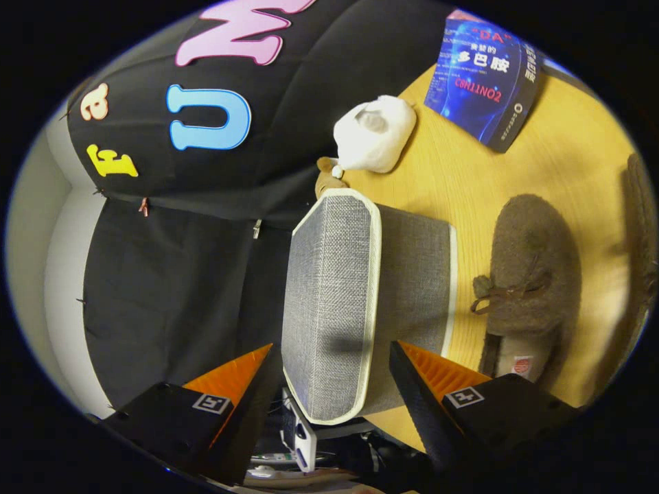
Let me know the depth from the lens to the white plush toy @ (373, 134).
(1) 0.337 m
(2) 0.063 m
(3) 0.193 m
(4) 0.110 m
1
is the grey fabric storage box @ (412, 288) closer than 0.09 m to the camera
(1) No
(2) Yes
1
